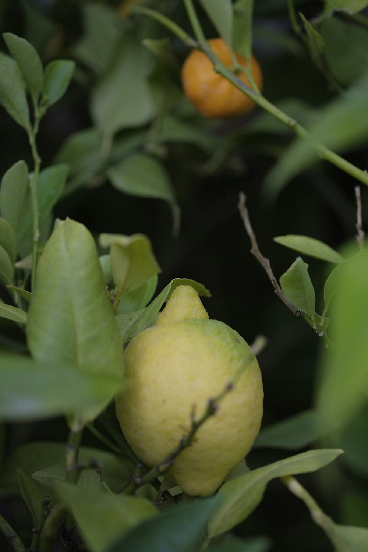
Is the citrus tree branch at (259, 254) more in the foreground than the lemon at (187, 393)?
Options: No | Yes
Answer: No
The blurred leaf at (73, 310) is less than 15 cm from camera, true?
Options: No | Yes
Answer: No
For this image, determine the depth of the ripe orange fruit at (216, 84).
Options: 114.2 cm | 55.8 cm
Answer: 55.8 cm
